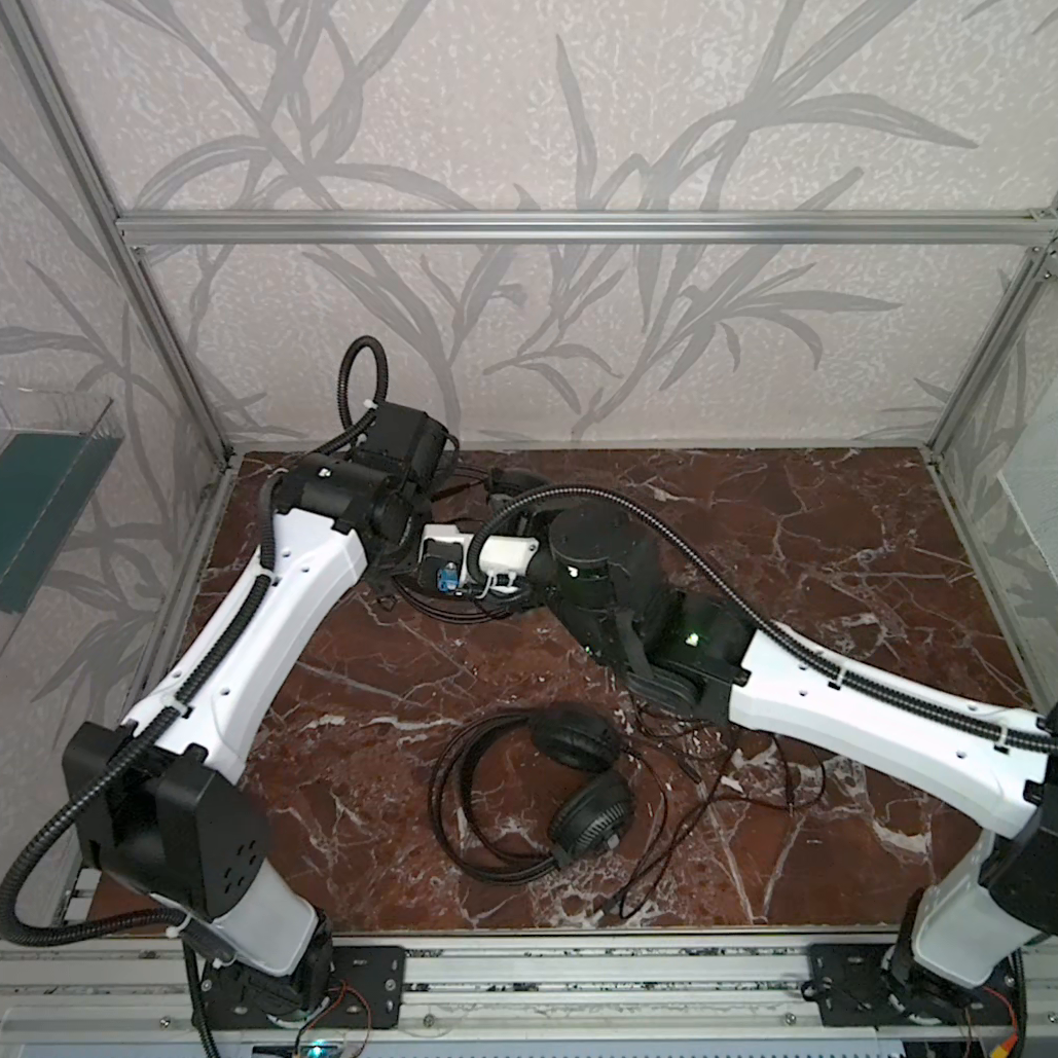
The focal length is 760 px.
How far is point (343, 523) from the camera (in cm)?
53.3
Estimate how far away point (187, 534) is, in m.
1.189
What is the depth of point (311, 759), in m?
0.906
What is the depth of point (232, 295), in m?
1.055
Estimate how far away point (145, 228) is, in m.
0.952
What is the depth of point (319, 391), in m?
1.193
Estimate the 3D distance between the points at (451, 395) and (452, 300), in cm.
18.0
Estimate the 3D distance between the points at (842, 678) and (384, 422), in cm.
39.8
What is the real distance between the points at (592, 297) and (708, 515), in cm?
36.8
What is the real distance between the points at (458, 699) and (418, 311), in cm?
54.5
